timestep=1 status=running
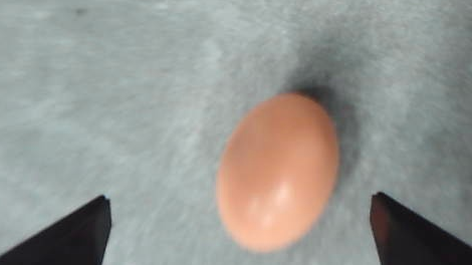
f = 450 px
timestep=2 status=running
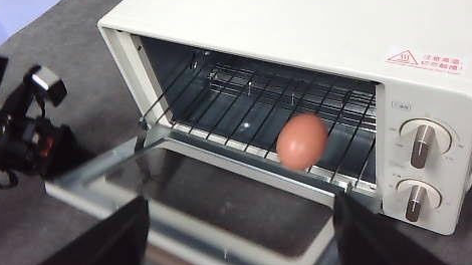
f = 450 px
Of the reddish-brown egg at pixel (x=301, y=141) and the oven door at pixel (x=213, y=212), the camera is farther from the oven door.
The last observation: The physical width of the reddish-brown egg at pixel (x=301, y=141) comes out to 4.4 cm.
